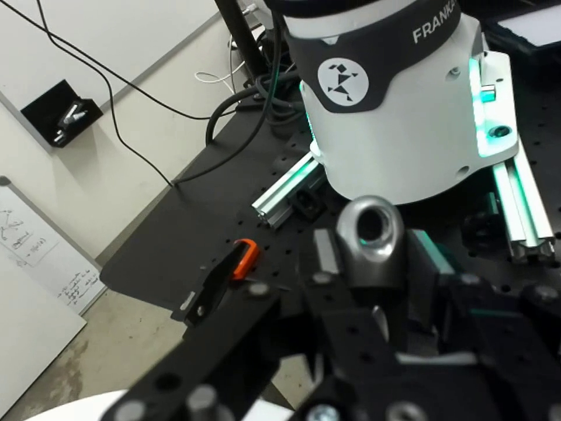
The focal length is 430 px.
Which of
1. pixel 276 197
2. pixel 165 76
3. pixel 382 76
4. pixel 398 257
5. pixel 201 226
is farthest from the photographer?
pixel 165 76

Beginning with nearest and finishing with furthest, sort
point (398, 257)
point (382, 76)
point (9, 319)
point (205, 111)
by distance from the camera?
point (398, 257) → point (382, 76) → point (9, 319) → point (205, 111)

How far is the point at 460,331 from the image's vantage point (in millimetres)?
122

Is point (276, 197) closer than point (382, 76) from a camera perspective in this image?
No

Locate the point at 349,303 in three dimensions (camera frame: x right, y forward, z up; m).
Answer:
(0.018, 0.114, -0.025)

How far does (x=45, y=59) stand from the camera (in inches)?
55.82

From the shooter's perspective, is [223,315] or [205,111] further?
[205,111]

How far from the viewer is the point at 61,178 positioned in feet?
5.047

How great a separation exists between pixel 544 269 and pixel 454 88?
0.451ft

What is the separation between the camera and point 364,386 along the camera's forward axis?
0.258 ft

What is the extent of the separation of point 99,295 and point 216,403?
179.1 cm

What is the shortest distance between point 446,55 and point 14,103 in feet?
4.835

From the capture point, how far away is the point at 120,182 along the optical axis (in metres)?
1.704

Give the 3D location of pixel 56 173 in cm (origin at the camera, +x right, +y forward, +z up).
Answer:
(-78.3, 152.1, 13.0)

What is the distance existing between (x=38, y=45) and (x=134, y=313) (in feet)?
3.143

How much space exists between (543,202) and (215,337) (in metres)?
0.312

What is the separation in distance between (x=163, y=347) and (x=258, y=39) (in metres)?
1.085

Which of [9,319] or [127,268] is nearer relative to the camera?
[127,268]

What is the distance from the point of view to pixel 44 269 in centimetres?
152.7

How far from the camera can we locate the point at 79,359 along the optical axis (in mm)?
1514

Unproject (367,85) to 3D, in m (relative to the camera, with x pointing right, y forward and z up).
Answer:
(0.058, 0.285, 0.084)

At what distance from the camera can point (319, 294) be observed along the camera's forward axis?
0.119 m

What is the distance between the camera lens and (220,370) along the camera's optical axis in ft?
0.297
